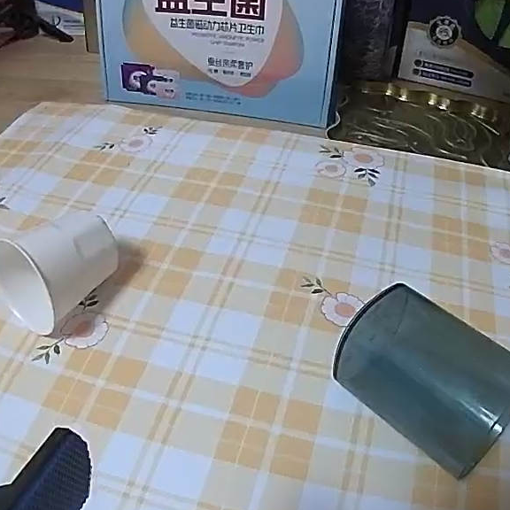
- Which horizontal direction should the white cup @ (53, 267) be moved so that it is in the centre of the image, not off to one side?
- right
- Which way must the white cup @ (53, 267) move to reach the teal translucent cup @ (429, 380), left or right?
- right
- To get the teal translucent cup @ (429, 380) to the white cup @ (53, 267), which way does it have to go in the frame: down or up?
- up
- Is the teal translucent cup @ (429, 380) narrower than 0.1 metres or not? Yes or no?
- yes
